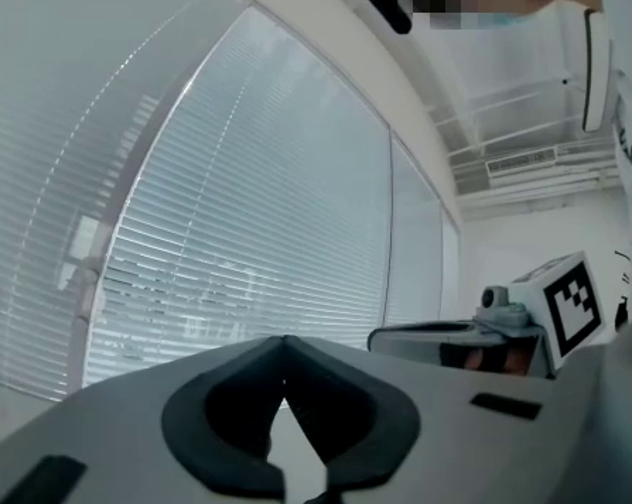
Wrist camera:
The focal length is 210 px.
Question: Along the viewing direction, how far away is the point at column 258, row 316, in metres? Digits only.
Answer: 0.568

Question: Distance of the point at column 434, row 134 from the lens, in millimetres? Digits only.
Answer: 2470

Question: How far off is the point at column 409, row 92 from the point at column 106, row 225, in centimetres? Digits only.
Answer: 275.2

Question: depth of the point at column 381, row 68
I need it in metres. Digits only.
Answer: 1.431

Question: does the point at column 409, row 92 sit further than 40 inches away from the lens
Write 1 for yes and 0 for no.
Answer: 1

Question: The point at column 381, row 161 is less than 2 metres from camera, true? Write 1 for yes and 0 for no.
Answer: 1

